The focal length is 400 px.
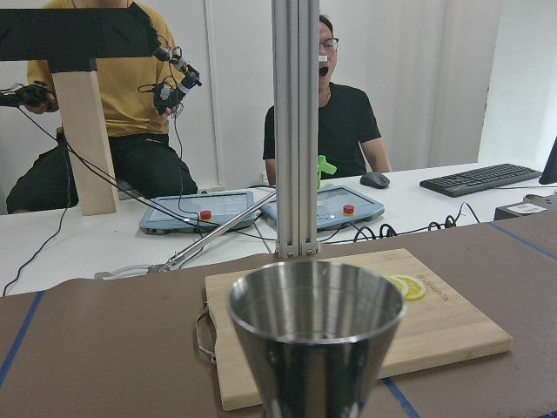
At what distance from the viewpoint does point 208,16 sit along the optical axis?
2.25m

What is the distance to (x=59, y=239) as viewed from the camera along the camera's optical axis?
3.359 feet

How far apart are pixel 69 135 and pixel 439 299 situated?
1.01 m

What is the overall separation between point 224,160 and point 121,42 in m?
1.53

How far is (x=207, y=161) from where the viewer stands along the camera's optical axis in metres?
2.54

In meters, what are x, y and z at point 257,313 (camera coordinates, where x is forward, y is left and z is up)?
(0.132, 0.007, -0.033)

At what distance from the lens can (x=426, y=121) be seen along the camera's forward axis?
103.12 inches

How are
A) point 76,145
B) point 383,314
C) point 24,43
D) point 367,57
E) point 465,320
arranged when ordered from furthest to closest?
point 367,57, point 76,145, point 24,43, point 465,320, point 383,314

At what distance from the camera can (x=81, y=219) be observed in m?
1.15

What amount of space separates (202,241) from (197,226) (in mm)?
96

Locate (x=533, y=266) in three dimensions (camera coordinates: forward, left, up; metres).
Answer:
(0.638, -0.402, -0.088)

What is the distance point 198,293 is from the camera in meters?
0.59

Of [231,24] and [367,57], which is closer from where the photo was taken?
[231,24]

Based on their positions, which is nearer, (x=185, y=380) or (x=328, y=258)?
(x=185, y=380)

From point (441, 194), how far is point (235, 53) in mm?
1603

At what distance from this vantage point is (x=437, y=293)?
542 millimetres

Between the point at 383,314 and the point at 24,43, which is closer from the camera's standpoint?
the point at 383,314

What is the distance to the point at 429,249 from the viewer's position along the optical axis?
0.70m

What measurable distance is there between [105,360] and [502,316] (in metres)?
0.49

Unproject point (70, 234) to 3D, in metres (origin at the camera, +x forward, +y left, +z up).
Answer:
(1.051, 0.543, -0.061)

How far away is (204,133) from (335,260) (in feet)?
6.56

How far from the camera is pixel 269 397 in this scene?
10.7 cm

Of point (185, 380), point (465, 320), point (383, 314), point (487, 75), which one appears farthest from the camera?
point (487, 75)
